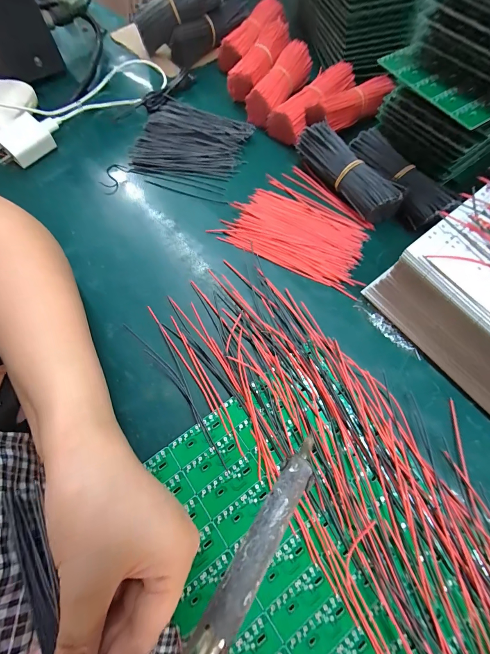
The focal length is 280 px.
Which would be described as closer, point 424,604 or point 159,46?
point 424,604

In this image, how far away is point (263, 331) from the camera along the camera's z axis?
0.24m

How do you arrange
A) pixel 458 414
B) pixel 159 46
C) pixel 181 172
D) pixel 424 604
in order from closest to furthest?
pixel 424 604, pixel 458 414, pixel 181 172, pixel 159 46

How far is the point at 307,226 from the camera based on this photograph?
0.953ft

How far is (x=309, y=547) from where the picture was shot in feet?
0.63

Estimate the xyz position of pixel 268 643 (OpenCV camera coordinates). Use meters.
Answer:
(0.015, 0.196, 0.175)

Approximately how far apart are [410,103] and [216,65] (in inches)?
10.70

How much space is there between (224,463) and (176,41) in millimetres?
511

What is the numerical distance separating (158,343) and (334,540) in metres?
0.20

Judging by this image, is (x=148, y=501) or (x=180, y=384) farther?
(x=180, y=384)

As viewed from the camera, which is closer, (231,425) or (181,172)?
(231,425)

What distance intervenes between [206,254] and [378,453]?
0.754ft

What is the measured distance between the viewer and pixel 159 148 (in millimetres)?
334

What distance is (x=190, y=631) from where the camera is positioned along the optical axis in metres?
0.17

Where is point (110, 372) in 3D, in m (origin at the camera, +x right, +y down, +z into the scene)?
(-0.116, 0.039, 0.242)

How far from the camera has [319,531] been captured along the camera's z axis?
0.20m

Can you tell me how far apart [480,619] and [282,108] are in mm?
467

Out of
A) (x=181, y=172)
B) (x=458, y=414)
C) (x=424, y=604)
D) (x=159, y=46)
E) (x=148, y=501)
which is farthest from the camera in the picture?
(x=159, y=46)

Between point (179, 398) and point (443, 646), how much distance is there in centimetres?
23.0

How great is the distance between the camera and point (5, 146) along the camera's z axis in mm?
302

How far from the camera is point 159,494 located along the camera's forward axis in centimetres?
15.3

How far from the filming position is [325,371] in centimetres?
23.7

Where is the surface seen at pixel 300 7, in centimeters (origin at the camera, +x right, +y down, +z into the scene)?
(8.8, -50.8, 44.9)
